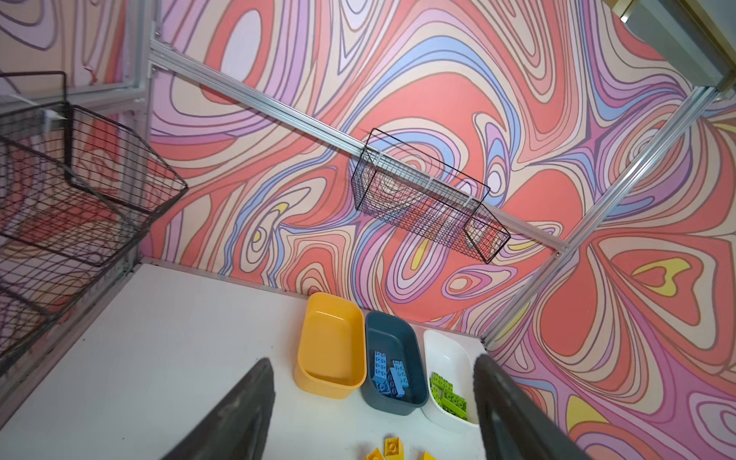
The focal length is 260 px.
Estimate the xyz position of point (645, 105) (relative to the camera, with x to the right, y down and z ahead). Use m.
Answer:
(0.757, -0.317, 0.694)

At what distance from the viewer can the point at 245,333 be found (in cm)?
61.9

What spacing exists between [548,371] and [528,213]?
0.48 meters

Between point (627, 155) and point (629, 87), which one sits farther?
point (627, 155)

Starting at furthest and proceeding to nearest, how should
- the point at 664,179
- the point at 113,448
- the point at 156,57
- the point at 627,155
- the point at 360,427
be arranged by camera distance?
the point at 627,155 > the point at 664,179 > the point at 360,427 > the point at 156,57 > the point at 113,448

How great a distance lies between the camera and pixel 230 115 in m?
0.57

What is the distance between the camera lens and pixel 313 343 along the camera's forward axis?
675 millimetres

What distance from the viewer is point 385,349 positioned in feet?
2.51

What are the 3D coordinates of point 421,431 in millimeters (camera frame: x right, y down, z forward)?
(126, 446, 623)

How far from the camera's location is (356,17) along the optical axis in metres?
0.52

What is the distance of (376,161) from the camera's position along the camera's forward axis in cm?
62.5

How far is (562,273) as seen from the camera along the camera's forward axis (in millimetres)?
875

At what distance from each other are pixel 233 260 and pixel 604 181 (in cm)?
112.9

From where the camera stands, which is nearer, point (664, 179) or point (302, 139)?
point (302, 139)

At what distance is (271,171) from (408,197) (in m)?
0.36

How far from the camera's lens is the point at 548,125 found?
2.249ft

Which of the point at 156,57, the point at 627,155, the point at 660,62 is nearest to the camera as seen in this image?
the point at 156,57

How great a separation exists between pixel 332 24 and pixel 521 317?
104.4cm

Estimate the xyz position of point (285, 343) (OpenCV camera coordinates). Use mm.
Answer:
(-203, 260, 644)

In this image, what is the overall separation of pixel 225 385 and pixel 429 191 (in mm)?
610

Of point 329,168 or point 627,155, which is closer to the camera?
point 329,168

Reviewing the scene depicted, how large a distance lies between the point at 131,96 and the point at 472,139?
0.73m

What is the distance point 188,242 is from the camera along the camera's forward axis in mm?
688
